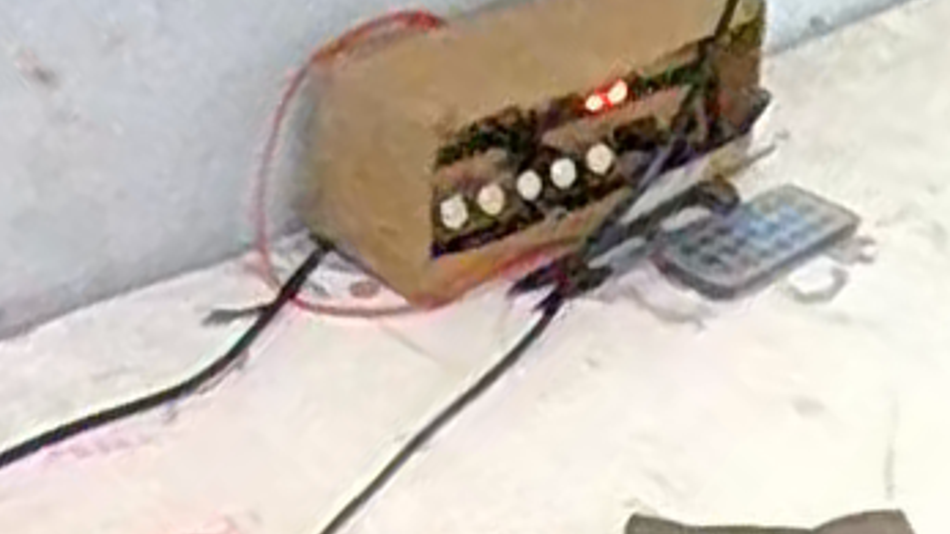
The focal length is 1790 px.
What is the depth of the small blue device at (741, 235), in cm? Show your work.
Endpoints: (669, 280), (842, 205)
Physical size: about 7.4 cm
Apparent size = sqrt((842 - 669)^2 + (280 - 205)^2) = 189 px
Distance = focal length * physical size / apparent size = 1790 * 7.4 / 189 = 70.1 cm
